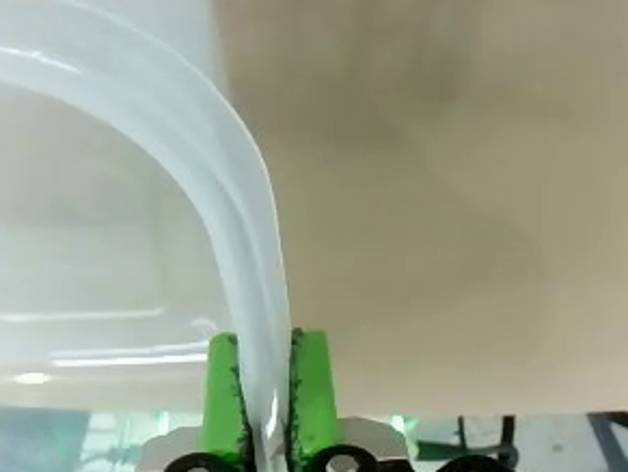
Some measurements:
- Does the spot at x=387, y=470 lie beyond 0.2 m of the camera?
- no
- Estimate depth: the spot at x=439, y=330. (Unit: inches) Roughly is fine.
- 10 in
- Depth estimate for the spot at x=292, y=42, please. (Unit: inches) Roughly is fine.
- 8 in
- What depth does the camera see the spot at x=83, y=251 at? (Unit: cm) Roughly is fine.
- 23 cm
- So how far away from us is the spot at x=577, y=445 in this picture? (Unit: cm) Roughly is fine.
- 177 cm
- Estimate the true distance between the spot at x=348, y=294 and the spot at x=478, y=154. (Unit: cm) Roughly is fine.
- 7 cm
